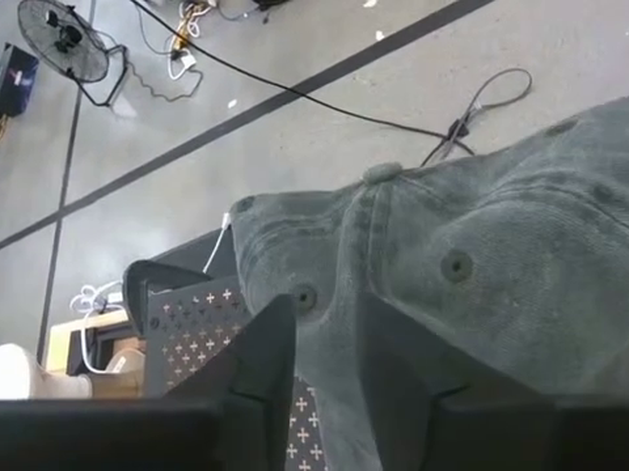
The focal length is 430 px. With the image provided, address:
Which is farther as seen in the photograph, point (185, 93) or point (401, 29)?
point (185, 93)

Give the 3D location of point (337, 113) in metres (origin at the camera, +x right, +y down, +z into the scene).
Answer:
(0.072, -0.400, 1.400)

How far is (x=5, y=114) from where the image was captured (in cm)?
302.2

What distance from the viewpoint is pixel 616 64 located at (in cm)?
101.6

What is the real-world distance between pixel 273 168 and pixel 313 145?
171 mm

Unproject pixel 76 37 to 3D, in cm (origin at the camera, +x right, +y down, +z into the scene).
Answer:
(-126.5, -105.7, 217.1)

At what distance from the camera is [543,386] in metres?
0.131

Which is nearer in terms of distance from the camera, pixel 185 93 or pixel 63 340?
pixel 63 340

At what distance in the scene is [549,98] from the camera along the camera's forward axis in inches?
42.35

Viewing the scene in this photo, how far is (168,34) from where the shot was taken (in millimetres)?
2094

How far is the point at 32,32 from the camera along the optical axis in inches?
80.87

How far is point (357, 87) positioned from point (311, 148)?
24.8 centimetres

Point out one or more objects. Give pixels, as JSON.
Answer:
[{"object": "hat", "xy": [499, 249]}]

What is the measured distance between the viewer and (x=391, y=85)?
52.71 inches

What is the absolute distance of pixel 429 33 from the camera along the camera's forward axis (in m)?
1.306

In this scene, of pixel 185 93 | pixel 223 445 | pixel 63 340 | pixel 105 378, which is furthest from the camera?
pixel 185 93

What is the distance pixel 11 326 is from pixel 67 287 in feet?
1.927

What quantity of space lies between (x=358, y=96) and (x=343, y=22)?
30.8 centimetres
